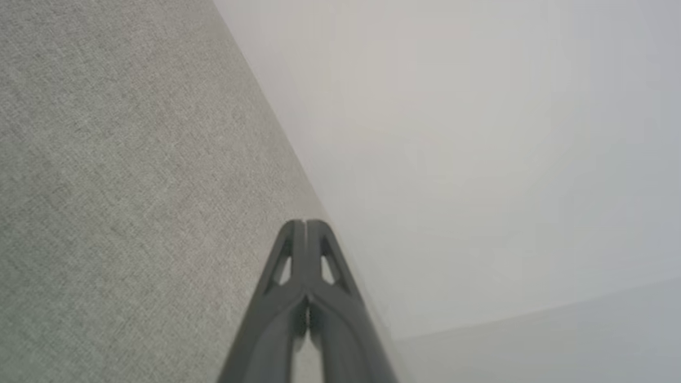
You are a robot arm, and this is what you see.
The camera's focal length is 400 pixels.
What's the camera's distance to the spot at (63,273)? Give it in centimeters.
15.6 cm
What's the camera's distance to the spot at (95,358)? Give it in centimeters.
16.0 cm
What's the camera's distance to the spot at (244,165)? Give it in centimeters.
31.5 cm
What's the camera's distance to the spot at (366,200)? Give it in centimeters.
72.8 cm
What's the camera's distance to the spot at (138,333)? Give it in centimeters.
18.1 cm
